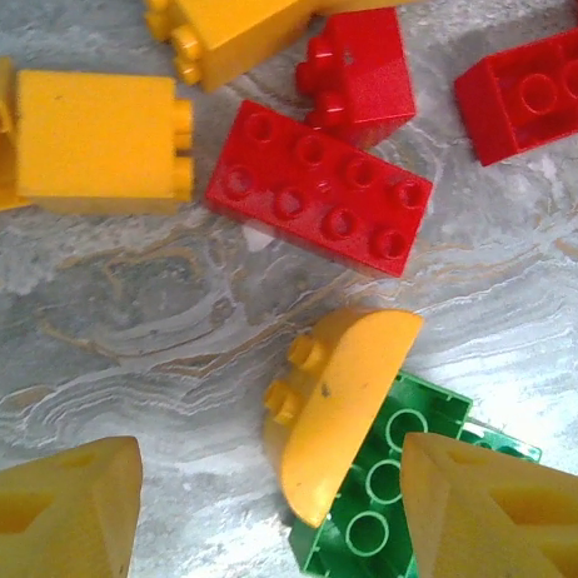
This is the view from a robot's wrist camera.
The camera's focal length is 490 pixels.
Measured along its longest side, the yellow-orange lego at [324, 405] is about 5.1 centimetres.
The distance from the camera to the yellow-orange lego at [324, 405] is 13.0 centimetres.
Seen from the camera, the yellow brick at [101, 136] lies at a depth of 12.3 centimetres.
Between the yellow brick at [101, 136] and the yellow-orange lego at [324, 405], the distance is 9.0 centimetres.
